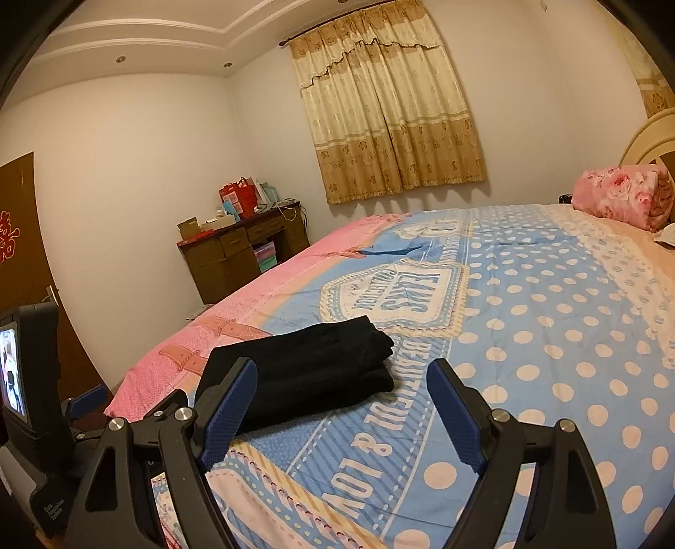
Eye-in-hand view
what is distance of the surface at (334, 89) to the camera
around 1838 mm
Where along the depth axis is the surface at (436, 213), counting from the camera?
around 1232 mm
How far does the surface at (317, 311) sit from the surface at (472, 381)?
around 352 mm
Give me the depth of the surface at (472, 381).
around 278 mm
Camera distance of the surface at (317, 311)?
around 549 mm
Guess how far the surface at (446, 285) is from the lens.
around 514 mm
In three-dimensional space, how far apart are the surface at (446, 285) and the surface at (436, 213)?
around 858 mm
How much depth separates the surface at (339, 289) from the surface at (367, 111)?
around 1230 mm
